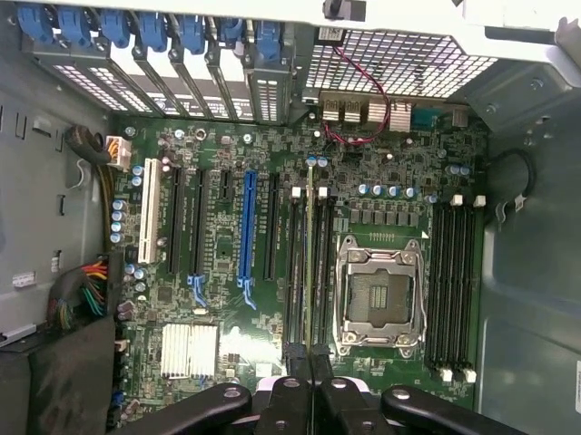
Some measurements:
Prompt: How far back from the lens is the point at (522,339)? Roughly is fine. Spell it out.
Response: Ten inches

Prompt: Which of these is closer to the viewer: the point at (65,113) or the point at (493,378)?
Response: The point at (65,113)

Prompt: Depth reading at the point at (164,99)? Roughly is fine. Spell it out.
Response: Ten inches

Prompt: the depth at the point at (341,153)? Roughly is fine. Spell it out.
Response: Twelve inches

